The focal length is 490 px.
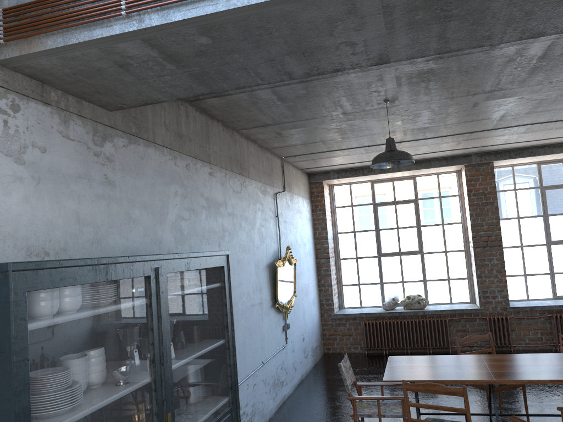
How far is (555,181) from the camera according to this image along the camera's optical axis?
10139 millimetres

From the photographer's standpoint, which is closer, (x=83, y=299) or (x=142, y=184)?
(x=83, y=299)

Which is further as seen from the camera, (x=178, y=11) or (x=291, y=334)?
(x=291, y=334)

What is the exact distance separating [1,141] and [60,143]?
48 centimetres

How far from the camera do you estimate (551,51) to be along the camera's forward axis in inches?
178

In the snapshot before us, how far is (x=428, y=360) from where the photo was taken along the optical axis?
5505 millimetres

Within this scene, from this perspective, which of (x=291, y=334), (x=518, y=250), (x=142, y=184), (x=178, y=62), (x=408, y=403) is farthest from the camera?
(x=518, y=250)

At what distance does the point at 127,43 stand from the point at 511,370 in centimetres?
457

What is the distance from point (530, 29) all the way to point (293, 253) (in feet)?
20.8

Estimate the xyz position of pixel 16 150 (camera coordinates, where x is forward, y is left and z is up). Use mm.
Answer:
(2813, 1530, 347)

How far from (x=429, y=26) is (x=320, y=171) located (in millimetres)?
7789

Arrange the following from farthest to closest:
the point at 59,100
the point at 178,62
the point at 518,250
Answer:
1. the point at 518,250
2. the point at 59,100
3. the point at 178,62

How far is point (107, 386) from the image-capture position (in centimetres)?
251

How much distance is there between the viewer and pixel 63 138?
3.21 m

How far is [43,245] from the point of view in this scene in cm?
295

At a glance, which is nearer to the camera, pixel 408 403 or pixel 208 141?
pixel 408 403

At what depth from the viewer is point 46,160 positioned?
120 inches

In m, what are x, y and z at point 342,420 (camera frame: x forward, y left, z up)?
(6.34, -0.80, -2.73)

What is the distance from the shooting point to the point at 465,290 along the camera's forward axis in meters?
10.5

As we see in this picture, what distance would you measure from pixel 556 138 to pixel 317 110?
548cm

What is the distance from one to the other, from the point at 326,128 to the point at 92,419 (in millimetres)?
5137

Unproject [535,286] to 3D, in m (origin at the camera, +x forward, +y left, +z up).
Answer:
(10.12, -5.28, -1.56)

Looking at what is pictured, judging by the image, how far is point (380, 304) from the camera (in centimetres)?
1095
